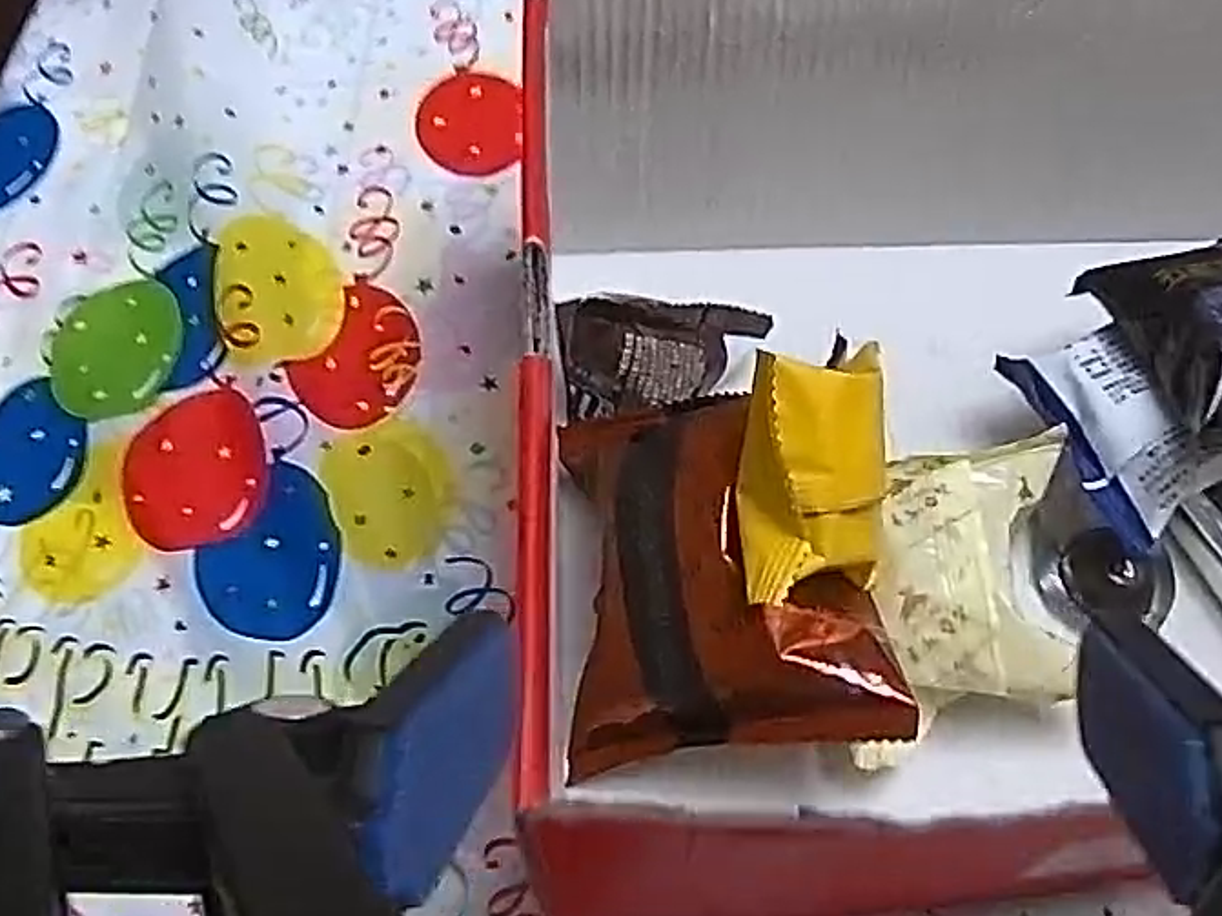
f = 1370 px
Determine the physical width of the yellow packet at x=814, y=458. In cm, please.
3.3 centimeters
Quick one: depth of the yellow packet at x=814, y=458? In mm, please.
288 millimeters
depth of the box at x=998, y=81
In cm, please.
38.3 centimeters
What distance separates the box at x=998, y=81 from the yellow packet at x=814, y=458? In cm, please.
14.6 centimeters
